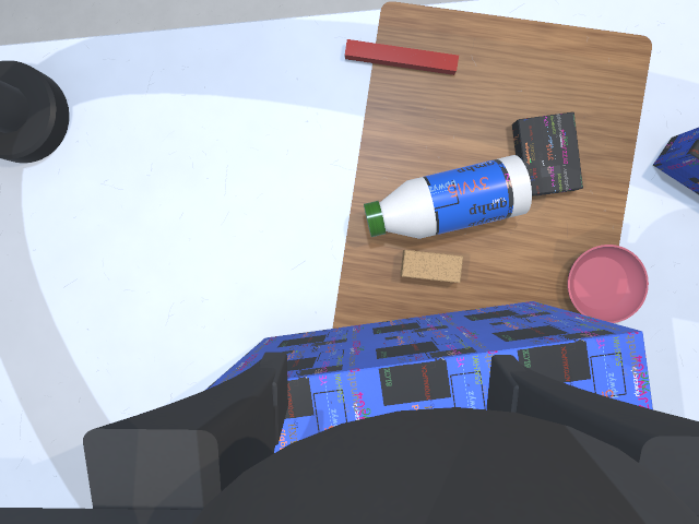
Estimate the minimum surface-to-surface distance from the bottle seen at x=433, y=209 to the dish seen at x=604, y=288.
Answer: 6.5cm
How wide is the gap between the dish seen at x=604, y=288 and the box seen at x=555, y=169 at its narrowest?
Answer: 5.3cm
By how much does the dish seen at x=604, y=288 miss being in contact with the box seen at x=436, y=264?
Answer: 9.6cm
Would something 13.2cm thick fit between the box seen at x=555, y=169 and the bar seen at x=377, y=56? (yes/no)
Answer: no
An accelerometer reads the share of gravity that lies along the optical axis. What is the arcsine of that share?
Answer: 88°
